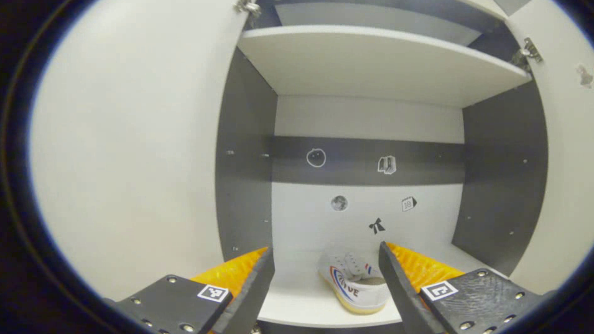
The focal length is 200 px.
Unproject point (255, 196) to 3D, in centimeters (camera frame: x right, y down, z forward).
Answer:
(-8.2, 6.8, 38.7)

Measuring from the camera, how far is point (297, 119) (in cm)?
48.3

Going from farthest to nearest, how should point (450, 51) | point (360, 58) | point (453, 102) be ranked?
1. point (453, 102)
2. point (360, 58)
3. point (450, 51)

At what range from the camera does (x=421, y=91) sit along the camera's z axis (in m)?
0.34

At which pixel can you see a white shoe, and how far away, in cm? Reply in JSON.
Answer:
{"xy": [356, 287], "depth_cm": 24.9}

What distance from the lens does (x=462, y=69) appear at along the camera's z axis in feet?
0.66

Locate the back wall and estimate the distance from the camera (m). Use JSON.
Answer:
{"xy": [362, 209], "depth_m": 0.463}

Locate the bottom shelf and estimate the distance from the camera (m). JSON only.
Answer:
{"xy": [300, 296], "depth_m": 0.303}

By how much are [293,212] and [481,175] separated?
491 mm

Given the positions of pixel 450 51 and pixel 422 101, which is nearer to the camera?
pixel 450 51

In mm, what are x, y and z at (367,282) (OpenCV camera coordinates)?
(104, 216, 255)

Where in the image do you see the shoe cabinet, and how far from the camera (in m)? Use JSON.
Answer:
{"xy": [493, 172], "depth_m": 0.279}

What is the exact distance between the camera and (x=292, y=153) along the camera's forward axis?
1.599ft

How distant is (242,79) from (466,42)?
1.710 ft

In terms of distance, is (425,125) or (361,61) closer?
(361,61)

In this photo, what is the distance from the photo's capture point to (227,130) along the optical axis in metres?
0.26

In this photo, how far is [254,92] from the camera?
334 millimetres

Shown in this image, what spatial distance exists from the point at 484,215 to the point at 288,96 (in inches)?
23.91

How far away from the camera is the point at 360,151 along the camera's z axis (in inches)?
17.99

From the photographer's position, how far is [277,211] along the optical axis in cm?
50.1

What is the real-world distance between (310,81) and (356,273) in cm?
44.3
